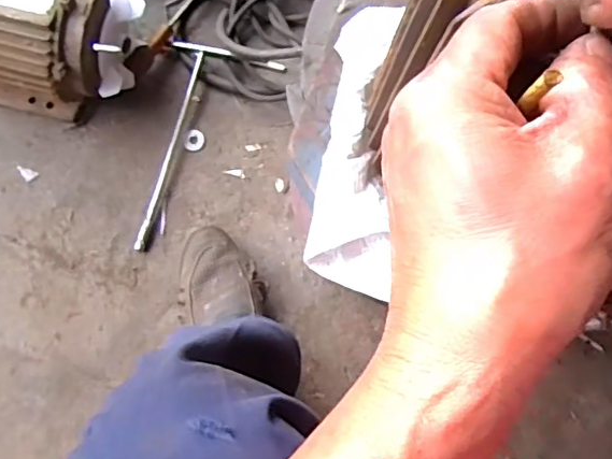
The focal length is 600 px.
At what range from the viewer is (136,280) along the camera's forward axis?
2.426 ft

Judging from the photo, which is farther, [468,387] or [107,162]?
[107,162]

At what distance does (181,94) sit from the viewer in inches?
31.08

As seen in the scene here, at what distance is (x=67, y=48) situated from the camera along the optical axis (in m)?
0.64

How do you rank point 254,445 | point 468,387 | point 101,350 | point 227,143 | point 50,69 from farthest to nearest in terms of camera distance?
1. point 227,143
2. point 101,350
3. point 50,69
4. point 254,445
5. point 468,387

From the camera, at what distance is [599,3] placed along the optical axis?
17.9cm

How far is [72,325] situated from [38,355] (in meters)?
0.05

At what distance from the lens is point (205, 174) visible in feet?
2.56

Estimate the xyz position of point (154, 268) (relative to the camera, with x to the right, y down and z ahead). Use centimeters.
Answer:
(-19.1, 4.8, 74.8)

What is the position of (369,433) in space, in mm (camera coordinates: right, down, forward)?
(18, 58, 174)

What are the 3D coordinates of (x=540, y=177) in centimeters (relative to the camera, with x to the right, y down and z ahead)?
(6.2, -1.4, 16.1)

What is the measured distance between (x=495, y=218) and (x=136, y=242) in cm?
63.8

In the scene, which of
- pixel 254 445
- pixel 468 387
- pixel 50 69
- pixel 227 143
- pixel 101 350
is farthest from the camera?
pixel 227 143

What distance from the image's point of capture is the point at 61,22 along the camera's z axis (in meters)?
0.63

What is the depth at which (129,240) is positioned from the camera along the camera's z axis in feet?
2.44

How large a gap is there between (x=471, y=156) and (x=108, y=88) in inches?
24.63

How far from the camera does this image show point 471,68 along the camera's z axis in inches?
6.92

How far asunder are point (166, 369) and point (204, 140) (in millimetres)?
528

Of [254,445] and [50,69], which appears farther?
[50,69]

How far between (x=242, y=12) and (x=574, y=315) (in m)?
0.74

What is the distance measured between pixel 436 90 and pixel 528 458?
68.0 centimetres

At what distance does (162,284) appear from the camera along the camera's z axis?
745 millimetres

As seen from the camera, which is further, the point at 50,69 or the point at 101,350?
the point at 101,350
